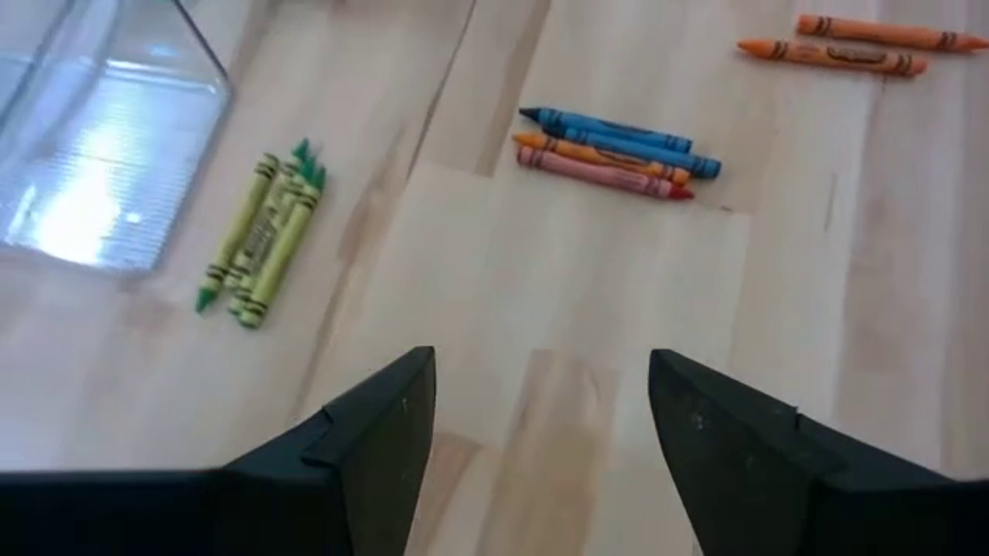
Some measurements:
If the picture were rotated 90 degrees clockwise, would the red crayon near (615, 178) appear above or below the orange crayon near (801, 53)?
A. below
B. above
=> B.
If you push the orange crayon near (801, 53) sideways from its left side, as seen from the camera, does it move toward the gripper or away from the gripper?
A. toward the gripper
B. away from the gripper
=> B.
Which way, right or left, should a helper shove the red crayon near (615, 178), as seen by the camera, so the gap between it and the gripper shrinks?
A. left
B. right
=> A.
